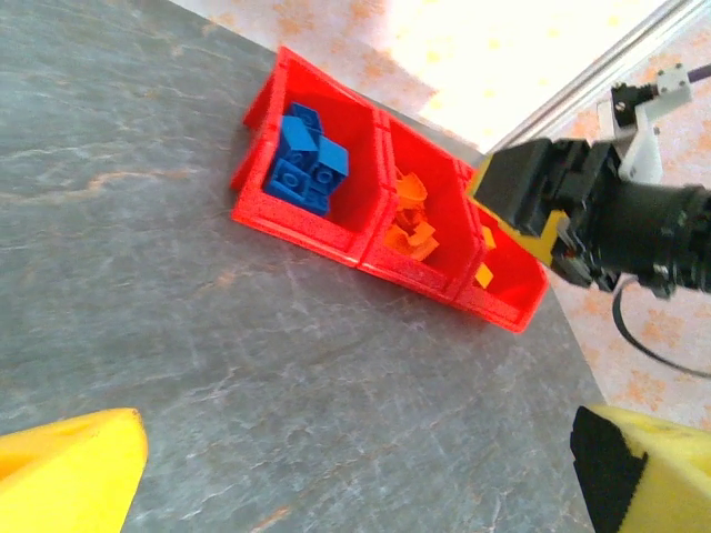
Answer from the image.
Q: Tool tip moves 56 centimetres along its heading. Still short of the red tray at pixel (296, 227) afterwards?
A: no
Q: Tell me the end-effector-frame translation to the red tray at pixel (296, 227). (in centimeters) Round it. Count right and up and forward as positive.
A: (-5, -6, 27)
